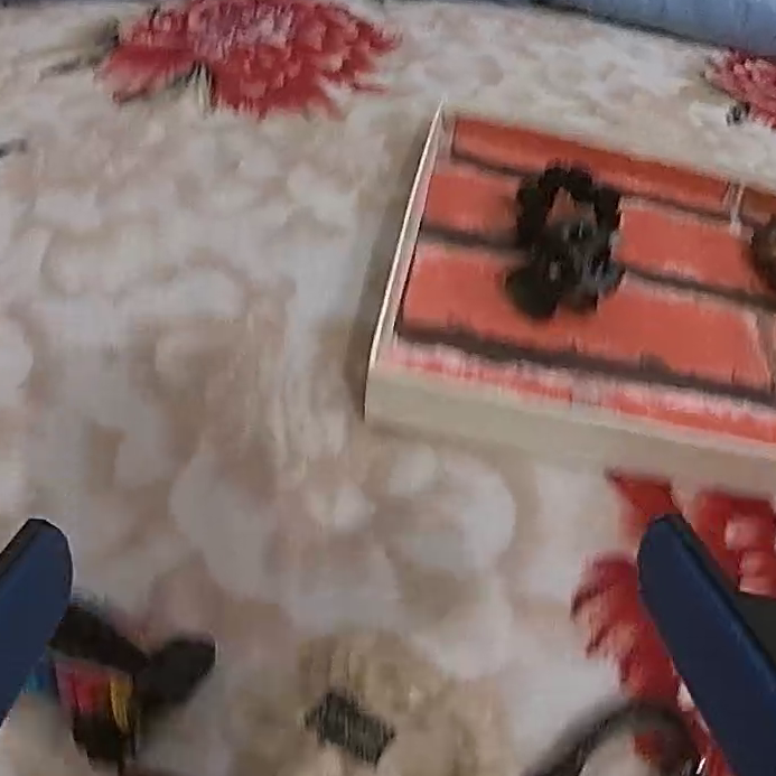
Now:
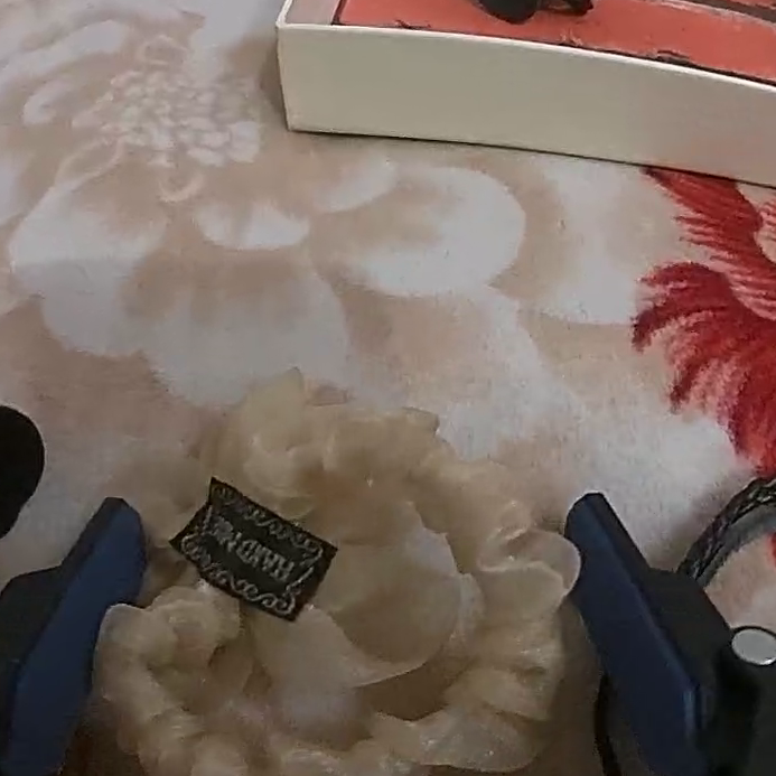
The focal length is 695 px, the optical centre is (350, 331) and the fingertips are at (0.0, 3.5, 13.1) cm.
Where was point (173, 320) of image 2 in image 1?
[291, 578]
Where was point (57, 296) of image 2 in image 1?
[215, 553]
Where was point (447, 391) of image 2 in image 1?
[454, 634]
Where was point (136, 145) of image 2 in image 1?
[259, 435]
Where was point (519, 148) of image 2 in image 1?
[522, 450]
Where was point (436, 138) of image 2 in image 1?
[467, 437]
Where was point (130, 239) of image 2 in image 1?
[260, 515]
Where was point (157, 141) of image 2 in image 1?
[274, 432]
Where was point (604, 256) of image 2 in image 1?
[563, 547]
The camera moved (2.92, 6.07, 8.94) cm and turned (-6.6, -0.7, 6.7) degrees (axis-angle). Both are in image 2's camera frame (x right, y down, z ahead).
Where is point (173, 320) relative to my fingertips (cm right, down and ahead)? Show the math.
In image 1: (291, 578)
Lens distortion: too large to triangulate
Estimated depth ≈ 14.4 cm
Right of the camera = (x − centre x) × depth ÷ focal length = (173 − 350) × 14.4 ÷ 695 = -3.7 cm
Down from the camera = (y − centre y) × depth ÷ focal length = (320 − 331) × 14.4 ÷ 695 = -0.2 cm
From the fingertips = (right, down, depth) − fingertips = (-3.7, -0.2, 14.4) − (0.0, 3.5, 13.1) = (-3.7, -3.7, 1.3) cm
Between the fingers? no
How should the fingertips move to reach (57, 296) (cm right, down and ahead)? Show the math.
In image 1: (215, 553)
Lens distortion: large, but it mostly cancels out here
Corrected for the turn = (215, 553) rotated by (6.6, 0.7, -6.7) degrees = (249, 480)
Disparity in x = 249 − 57 = 192 px
Pixels from centre = 249 − 350 = -101 px
Depth = (focal length × move right − pixels from centre × move ahead) ÷ disparity = (695 × 2.92 − (-101) × 8.94) ÷ 192 = (2029.4 − (-902.94)) ÷ 192 = 2932.34 ÷ 192 = 15.3 cm
Right of the camera ≈ -6.9 cm
Down from the camera ≈ -0.8 cm
From the fingertips = (right, down, depth) − fingertips = (-6.9, -0.8, 15.3) − (0.0, 3.5, 13.1) = (-6.9, -4.3, 2.2) cm
Between the fingers? no
